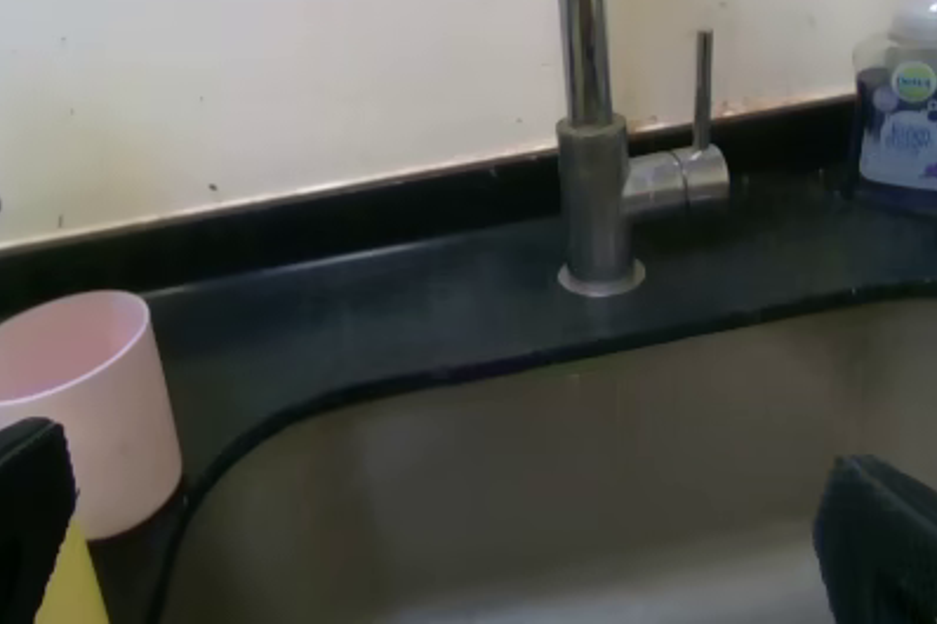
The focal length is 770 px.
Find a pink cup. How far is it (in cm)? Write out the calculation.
Pixel: (52, 352)
Opposite edges: (35, 310), (109, 533)
Apparent size = sqrt((109 - 35)^2 + (533 - 310)^2) = 235 px
Actual size: about 10.1 cm
Depth = focal length * actual size / apparent size = 770 * 10.1 / 235 = 33.1 cm
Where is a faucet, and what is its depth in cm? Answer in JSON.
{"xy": [622, 189], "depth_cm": 42.8}
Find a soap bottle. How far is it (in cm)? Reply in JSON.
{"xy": [931, 67], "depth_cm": 45.8}
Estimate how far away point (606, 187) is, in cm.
42.4
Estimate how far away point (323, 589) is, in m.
0.388
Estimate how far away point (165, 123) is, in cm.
50.0
